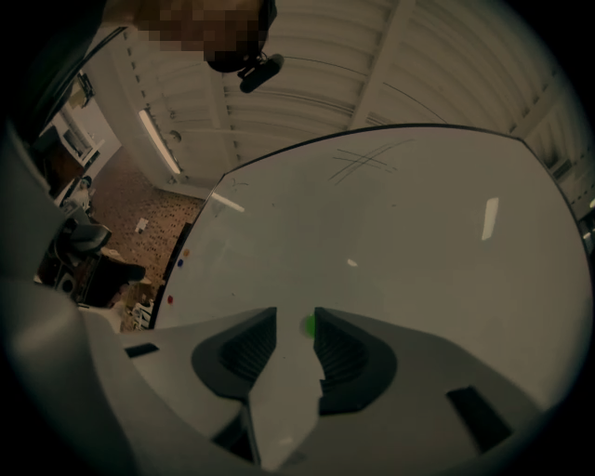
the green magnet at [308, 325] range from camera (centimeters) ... 16
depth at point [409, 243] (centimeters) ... 16
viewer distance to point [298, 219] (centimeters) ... 26
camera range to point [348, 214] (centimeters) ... 22
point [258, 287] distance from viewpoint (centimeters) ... 22
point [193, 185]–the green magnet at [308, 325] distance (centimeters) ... 356
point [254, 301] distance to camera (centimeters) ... 21
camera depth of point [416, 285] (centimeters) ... 13
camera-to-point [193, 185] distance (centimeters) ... 259
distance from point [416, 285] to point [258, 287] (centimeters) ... 23
